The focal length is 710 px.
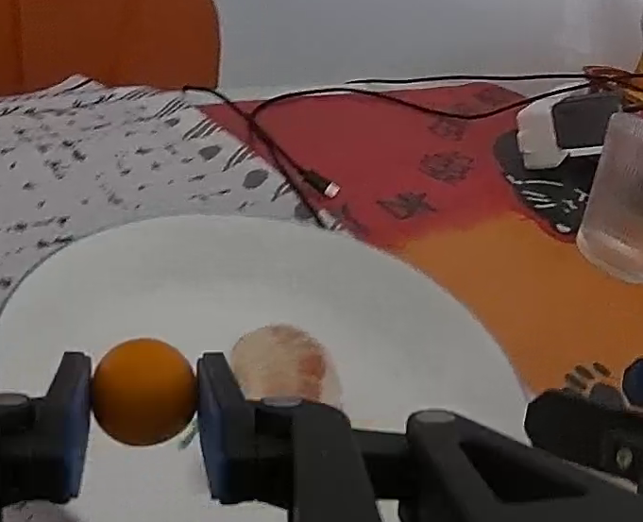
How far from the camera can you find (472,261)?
0.451 meters

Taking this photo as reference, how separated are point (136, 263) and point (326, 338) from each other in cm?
9.2

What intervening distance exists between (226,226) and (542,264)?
0.245 metres

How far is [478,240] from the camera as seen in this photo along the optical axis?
18.87 inches

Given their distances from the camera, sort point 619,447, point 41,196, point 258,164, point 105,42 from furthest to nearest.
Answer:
point 105,42
point 258,164
point 41,196
point 619,447

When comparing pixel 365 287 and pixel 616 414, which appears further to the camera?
pixel 365 287

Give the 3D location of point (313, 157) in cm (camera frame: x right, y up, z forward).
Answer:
(-0.6, 7.8, 52.6)

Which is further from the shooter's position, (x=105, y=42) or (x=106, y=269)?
(x=105, y=42)

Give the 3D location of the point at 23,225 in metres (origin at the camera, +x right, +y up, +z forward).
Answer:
(-0.156, 0.018, 0.347)

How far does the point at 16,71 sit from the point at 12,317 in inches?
22.70

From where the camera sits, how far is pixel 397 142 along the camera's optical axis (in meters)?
0.598

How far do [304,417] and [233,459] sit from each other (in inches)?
0.47

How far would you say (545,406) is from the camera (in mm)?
196

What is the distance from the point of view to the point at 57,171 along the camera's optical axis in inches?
15.80

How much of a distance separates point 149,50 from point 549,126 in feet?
1.533

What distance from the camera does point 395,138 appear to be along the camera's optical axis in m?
0.602

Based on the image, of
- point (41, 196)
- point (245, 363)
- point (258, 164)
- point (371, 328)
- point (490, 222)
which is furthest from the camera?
point (490, 222)

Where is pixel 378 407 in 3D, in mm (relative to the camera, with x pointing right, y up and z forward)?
(26, -62, 297)

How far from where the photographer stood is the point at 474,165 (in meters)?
0.595

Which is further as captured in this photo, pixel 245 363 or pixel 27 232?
pixel 27 232

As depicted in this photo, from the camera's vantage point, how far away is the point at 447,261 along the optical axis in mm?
445

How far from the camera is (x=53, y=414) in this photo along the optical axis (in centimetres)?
10.2

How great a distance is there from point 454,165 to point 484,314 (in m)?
0.212
